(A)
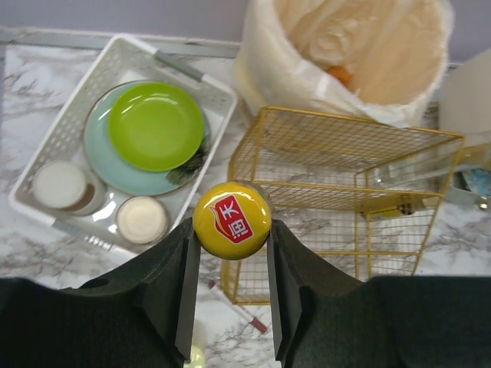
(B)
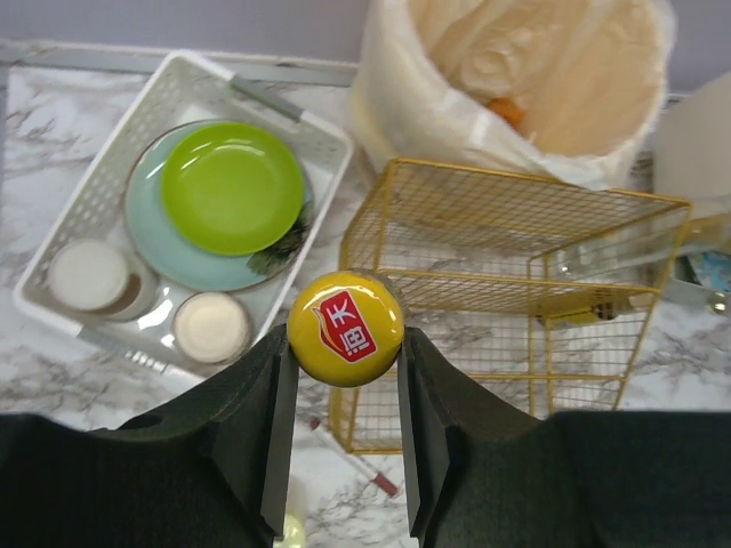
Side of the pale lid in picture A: left.
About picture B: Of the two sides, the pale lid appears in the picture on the left.
